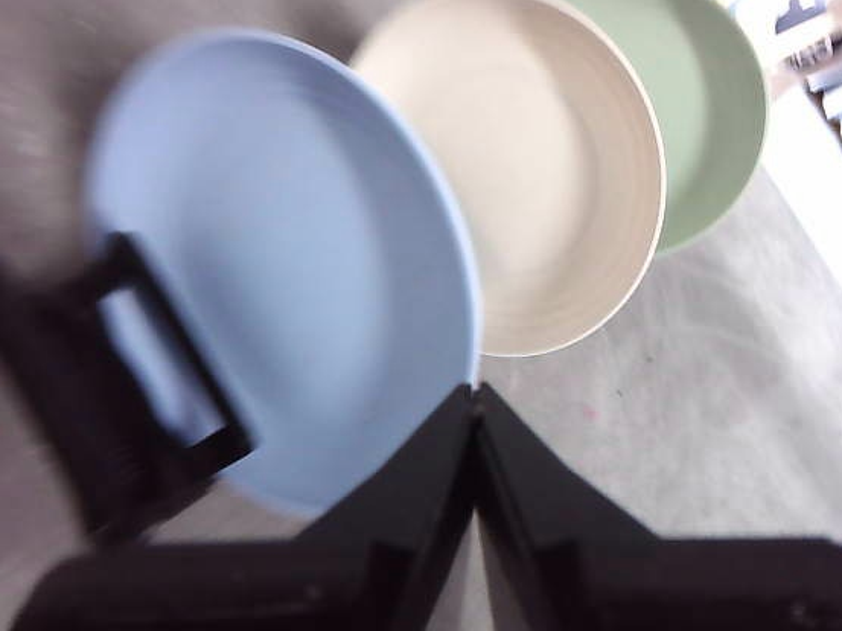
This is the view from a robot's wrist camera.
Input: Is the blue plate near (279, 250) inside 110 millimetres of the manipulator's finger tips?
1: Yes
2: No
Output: 2
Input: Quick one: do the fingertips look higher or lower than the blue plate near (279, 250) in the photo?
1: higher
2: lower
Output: 2
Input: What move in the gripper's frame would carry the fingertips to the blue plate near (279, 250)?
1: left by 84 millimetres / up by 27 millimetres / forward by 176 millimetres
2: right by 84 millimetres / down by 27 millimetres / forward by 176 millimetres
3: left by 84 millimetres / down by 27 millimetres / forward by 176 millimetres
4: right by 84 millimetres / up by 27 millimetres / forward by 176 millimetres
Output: 3
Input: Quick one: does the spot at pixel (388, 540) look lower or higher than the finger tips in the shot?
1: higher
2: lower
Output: 2
